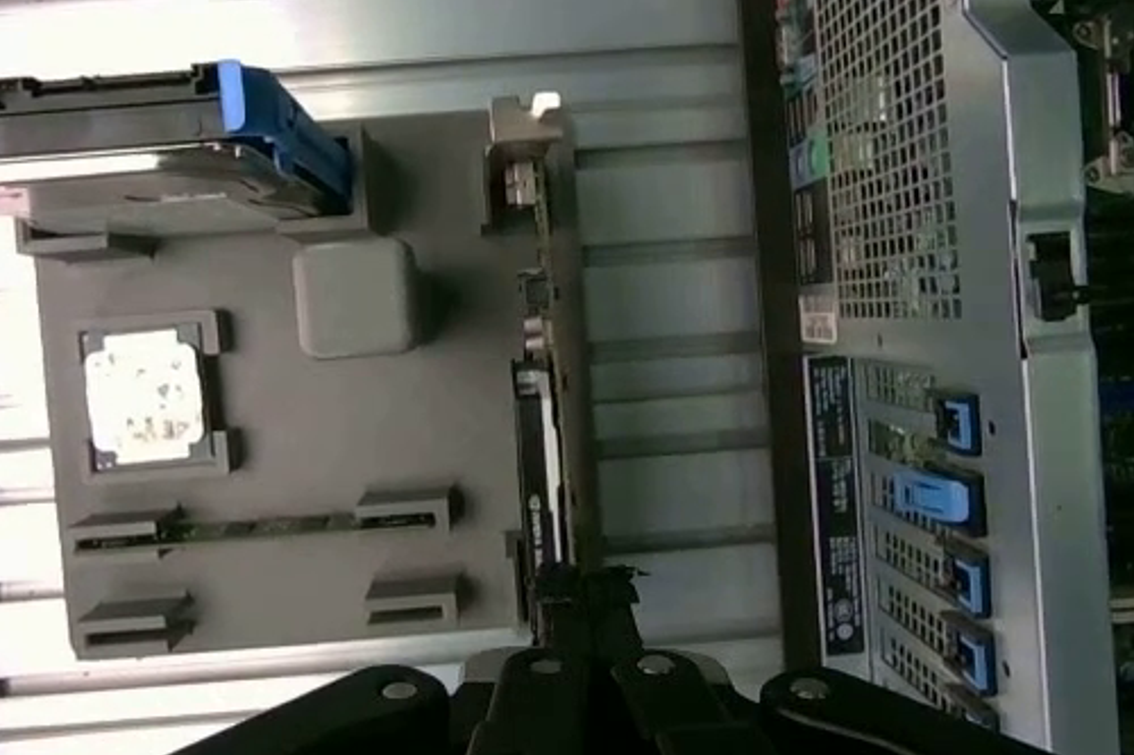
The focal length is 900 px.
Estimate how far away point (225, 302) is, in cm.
35.7
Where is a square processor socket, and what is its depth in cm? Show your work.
Location: (150, 368)
Edges: (148, 318), (160, 476)
Size in pixels = sqrt((160 - 148)^2 + (476 - 318)^2) = 158 px
Actual size ≈ 6.1 cm
Distance = focal length * actual size / size in pixels = 900 * 6.1 / 158 = 34.7 cm
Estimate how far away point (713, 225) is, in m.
0.363
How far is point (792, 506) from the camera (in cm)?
35.1
